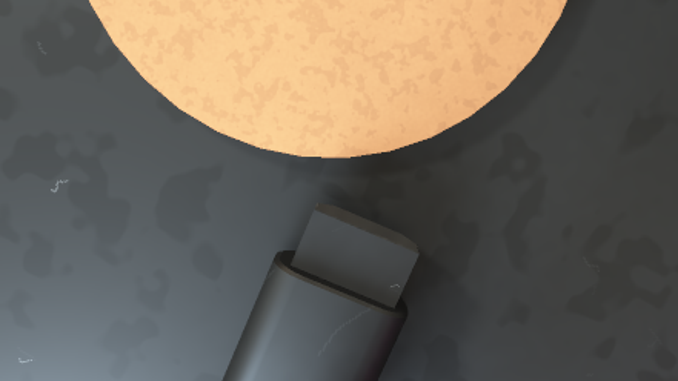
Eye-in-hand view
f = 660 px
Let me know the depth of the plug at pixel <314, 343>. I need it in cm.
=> Approximately 11.8 cm
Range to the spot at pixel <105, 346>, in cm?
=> Approximately 13.7 cm
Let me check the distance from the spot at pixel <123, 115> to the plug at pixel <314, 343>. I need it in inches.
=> Approximately 2.2 in
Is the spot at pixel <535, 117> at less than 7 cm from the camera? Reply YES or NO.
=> NO
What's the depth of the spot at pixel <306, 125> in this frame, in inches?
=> Approximately 4.8 in
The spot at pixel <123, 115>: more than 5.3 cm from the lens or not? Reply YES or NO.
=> YES
